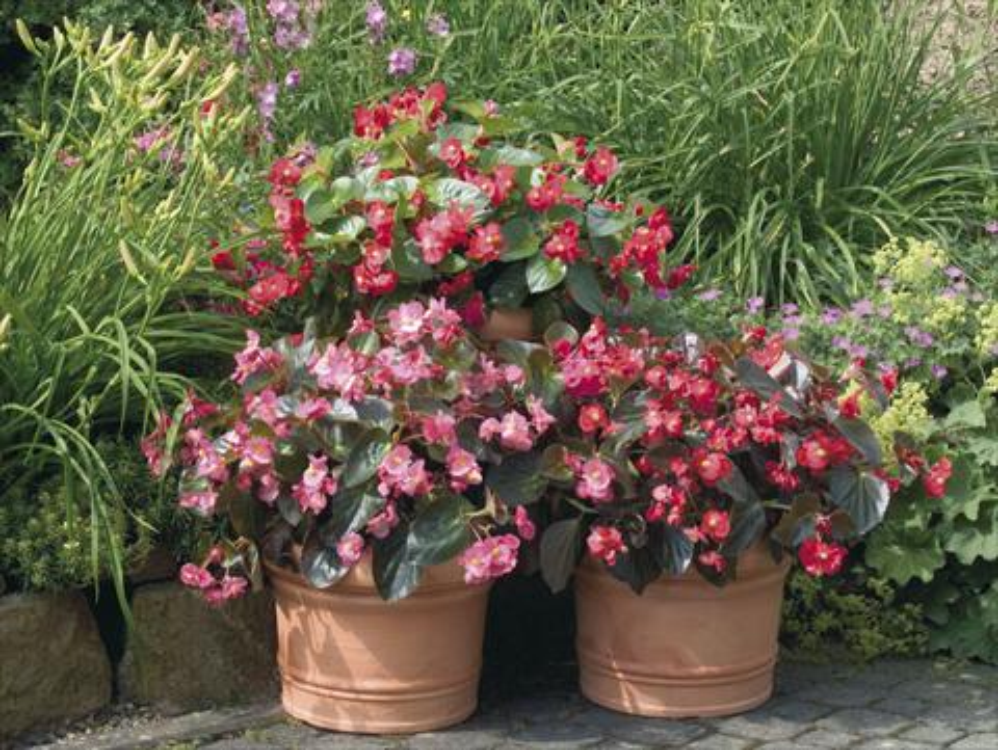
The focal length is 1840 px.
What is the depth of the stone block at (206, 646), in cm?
402.3
